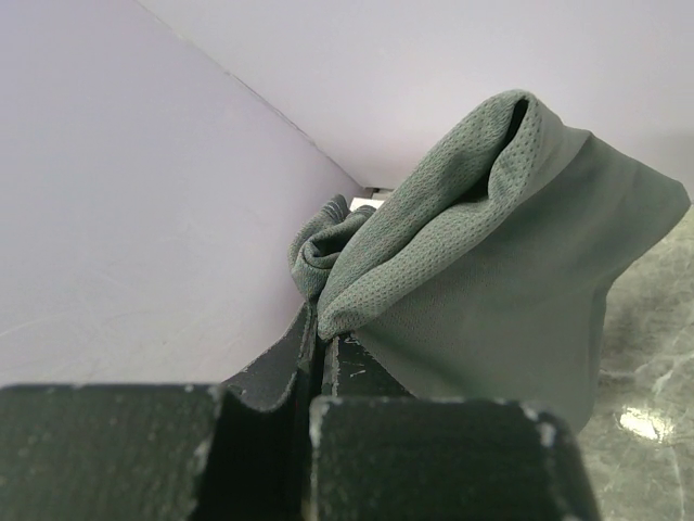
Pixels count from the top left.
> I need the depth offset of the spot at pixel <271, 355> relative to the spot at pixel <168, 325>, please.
Looks like -12.6 inches.
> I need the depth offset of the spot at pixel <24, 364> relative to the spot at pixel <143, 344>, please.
Looks like -2.7 inches.
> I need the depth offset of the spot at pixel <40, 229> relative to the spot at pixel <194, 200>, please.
Looks like -3.7 inches.
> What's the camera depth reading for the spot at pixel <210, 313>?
Maybe 17.8 inches.
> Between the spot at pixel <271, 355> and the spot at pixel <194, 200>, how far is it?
About 14.2 inches.
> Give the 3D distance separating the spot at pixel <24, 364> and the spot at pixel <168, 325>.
About 4.7 inches apart.
